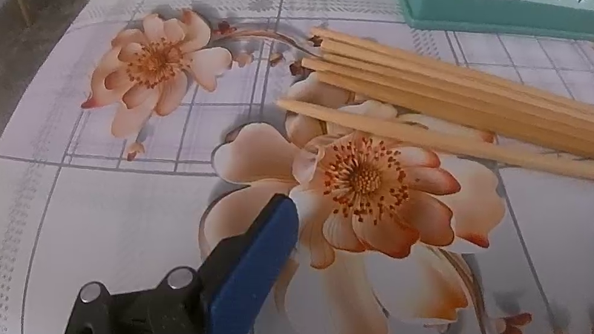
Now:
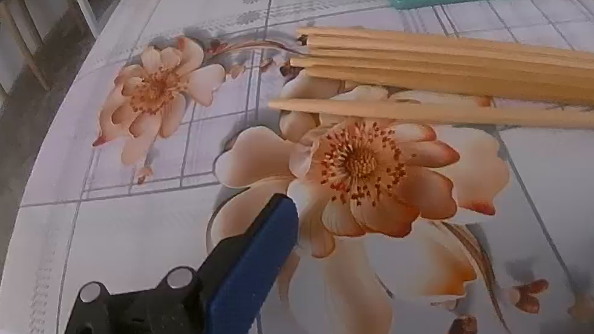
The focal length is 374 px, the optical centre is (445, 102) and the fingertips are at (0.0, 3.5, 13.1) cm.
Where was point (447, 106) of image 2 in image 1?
[453, 136]
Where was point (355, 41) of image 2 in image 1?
[368, 53]
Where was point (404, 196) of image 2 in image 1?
[405, 219]
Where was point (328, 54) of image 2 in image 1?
[341, 62]
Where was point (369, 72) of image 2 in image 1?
[380, 88]
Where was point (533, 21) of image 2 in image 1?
[538, 63]
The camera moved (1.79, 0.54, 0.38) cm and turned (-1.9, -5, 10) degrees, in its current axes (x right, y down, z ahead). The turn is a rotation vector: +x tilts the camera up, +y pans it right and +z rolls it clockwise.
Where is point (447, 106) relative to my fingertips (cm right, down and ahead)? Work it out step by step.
Match in image 1: (453, 136)
Lens distortion: small
With the camera's turn undone = (453, 136) rotated by (1.9, 5, -10) degrees = (490, 119)
Disparity in x = 490 − 447 = 43 px
Pixels from centre = 490 − 445 = 45 px
Depth = (focal length × move right − pixels from centre × move ahead) ÷ disparity = (374 × 1.79 − 45 × 0.38) ÷ 43 = (669.46 − 17.1) ÷ 43 = 652.36 ÷ 43 = 15.2 cm
Right of the camera = (x − centre x) × depth ÷ focal length = (447 − 445) × 15.2 ÷ 374 = 0.1 cm
Down from the camera = (y − centre y) × depth ÷ focal length = (106 − 102) × 15.2 ÷ 374 = 0.2 cm
Offset = (right, down, depth) − fingertips = (0.1, 0.2, 15.2) − (0.0, 3.5, 13.1) = (0.1, -3.3, 2.1) cm
Is that point where the fingertips would close? no
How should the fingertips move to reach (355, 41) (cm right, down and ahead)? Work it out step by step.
Match in image 1: (368, 53)
Lens distortion: small
With the camera's turn undone = (368, 53) rotated by (1.9, 5, -10) degrees = (393, 52)
Disparity in x = 393 − 355 = 38 px
Pixels from centre = 393 − 445 = -52 px
Depth = (focal length × move right − pixels from centre × move ahead) ÷ disparity = (374 × 1.79 − (-52) × 0.38) ÷ 38 = (669.46 − (-19.76)) ÷ 38 = 689.22 ÷ 38 = 18.1 cm
Right of the camera ≈ -4.5 cm
Down from the camera ≈ -3.0 cm
Offset = (right, down, depth) − fingertips = (-4.5, -3.0, 18.1) − (0.0, 3.5, 13.1) = (-4.5, -6.5, 5.0) cm
Is that point where the fingertips would close? no
